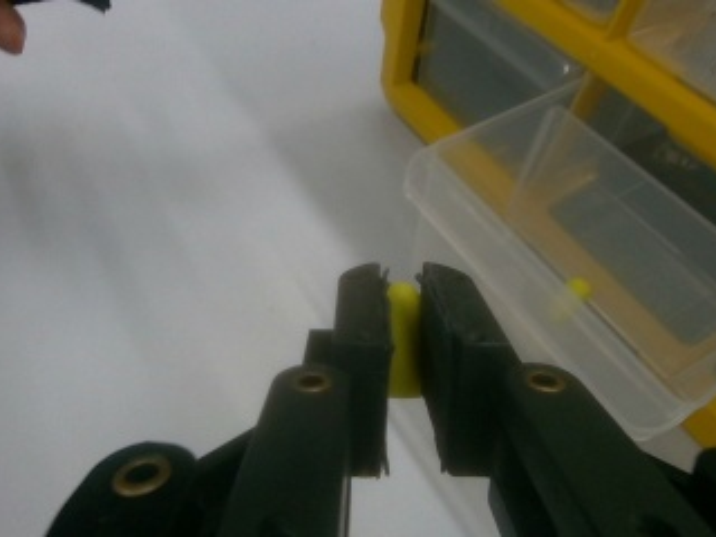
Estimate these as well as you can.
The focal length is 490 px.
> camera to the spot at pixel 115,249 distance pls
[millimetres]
roughly 269 millimetres
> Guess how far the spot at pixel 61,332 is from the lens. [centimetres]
roughly 24.0 centimetres
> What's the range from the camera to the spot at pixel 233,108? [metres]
roughly 0.341 metres
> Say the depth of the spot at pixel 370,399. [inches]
roughly 3.0 inches
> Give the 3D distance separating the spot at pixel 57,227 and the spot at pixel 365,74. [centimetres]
roughly 23.7 centimetres
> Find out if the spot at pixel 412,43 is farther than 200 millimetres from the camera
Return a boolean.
true
